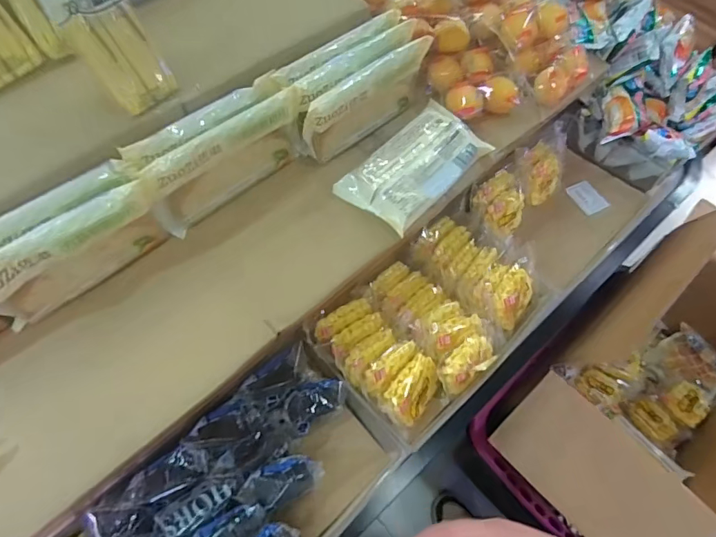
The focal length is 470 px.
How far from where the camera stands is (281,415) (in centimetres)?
55.6

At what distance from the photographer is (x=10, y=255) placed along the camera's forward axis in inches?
16.28

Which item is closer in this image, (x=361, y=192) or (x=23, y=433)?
(x=23, y=433)

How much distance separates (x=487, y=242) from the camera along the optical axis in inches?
26.18

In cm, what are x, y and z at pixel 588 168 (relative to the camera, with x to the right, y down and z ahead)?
(40.6, -17.6, 80.8)

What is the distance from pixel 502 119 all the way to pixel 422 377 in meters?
0.359

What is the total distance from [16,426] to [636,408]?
95.4 centimetres

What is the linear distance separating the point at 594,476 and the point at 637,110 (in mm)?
549

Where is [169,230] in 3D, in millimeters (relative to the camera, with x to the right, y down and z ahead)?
(-206, -41, 519)

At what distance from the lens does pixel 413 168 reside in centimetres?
55.2

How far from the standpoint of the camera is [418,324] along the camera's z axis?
1.973 feet

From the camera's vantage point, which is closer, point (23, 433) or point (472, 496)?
point (23, 433)

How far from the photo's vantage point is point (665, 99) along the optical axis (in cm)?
72.9

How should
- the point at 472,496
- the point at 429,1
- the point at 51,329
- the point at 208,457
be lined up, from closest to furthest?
the point at 51,329 < the point at 208,457 < the point at 429,1 < the point at 472,496

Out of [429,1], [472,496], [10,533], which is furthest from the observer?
[472,496]

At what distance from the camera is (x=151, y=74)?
0.472m

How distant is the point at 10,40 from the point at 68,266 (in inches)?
9.48

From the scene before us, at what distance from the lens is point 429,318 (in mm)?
607

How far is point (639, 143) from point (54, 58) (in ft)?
2.638

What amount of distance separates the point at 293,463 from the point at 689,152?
2.317ft

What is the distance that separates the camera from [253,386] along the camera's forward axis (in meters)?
0.562

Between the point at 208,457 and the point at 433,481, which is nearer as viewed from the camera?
the point at 208,457

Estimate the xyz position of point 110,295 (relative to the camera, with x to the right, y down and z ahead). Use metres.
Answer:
(-0.258, 0.029, 0.495)
